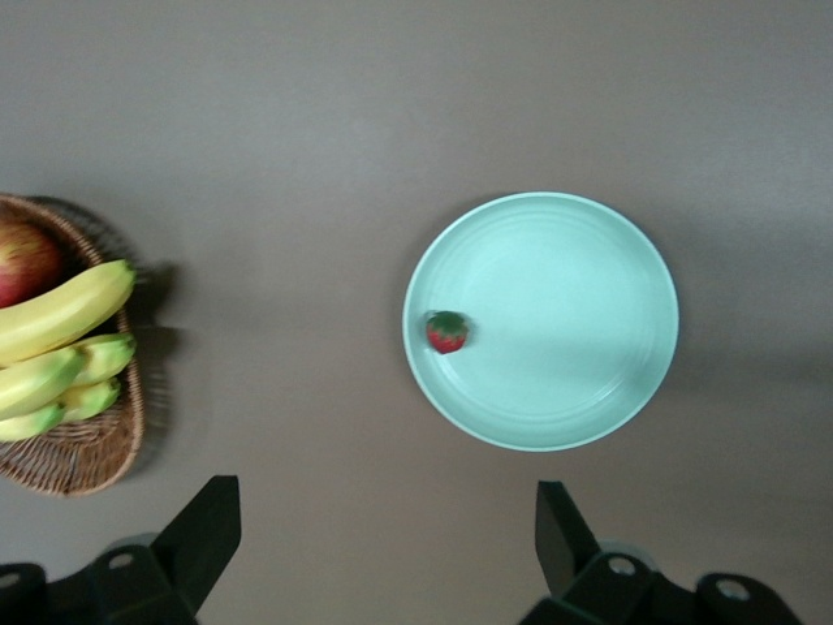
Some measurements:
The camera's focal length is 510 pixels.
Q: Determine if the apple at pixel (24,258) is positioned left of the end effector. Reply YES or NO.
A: YES
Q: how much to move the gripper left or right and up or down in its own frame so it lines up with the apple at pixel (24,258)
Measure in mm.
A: left 296 millimetres; up 88 millimetres
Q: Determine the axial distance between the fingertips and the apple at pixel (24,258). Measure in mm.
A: 229 millimetres
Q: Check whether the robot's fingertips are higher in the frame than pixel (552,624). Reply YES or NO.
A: YES
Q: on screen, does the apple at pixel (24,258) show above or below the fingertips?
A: above
